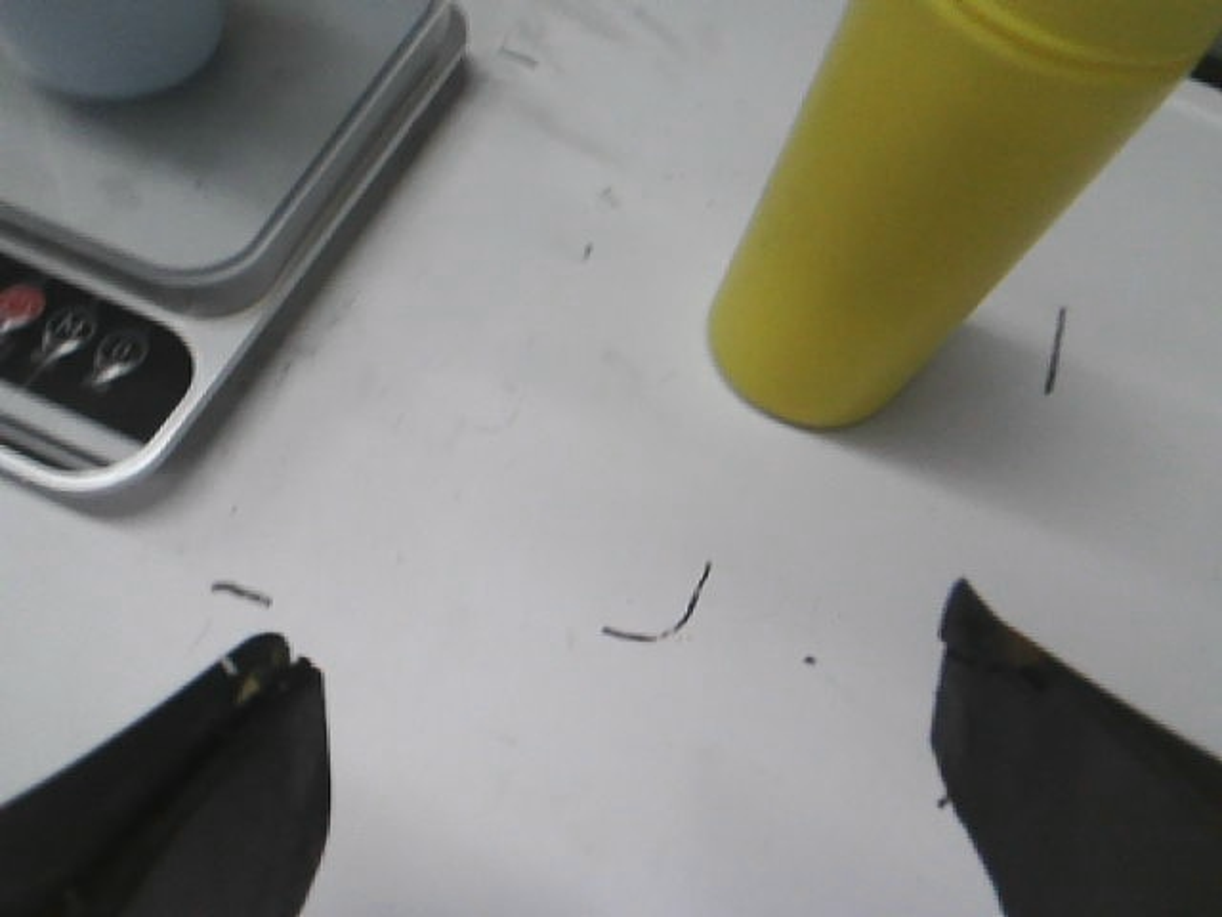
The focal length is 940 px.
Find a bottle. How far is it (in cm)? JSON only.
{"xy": [957, 119], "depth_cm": 16.7}
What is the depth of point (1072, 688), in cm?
9.2
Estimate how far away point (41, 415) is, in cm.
22.9
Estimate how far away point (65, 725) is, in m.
0.218
